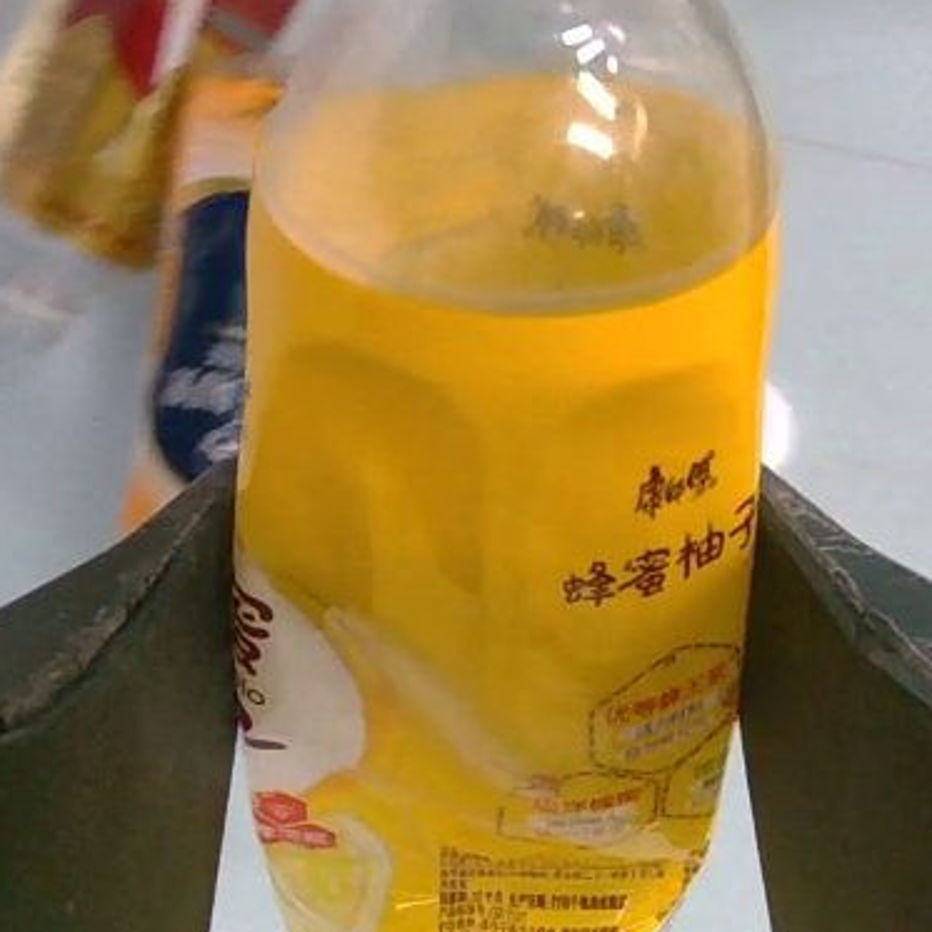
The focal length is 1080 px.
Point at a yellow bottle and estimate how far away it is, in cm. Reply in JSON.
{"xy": [515, 213], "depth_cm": 8.8}
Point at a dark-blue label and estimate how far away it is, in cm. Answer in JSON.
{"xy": [198, 386], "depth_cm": 34.7}
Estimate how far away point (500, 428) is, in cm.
9.4
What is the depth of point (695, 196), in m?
0.090
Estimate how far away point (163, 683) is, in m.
0.094
